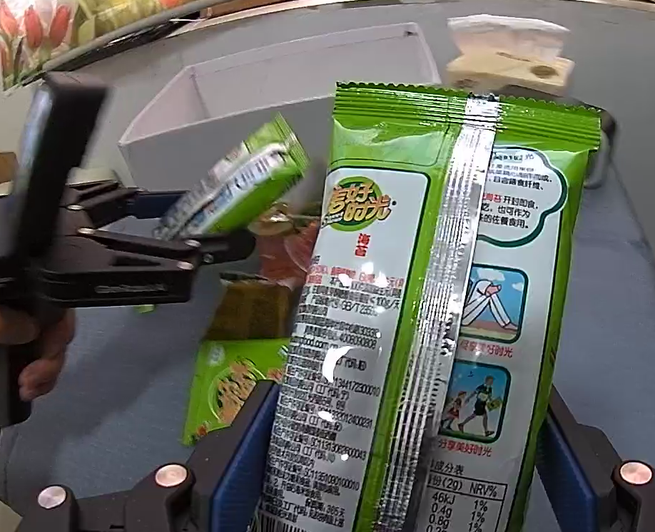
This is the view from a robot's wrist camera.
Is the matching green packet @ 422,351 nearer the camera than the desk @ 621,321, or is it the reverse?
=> matching green packet
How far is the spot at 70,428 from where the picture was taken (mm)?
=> 302
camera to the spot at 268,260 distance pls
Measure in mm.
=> 350
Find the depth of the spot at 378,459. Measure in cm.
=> 8.9
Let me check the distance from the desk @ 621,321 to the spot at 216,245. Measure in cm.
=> 27.8
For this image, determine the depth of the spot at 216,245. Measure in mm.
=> 257
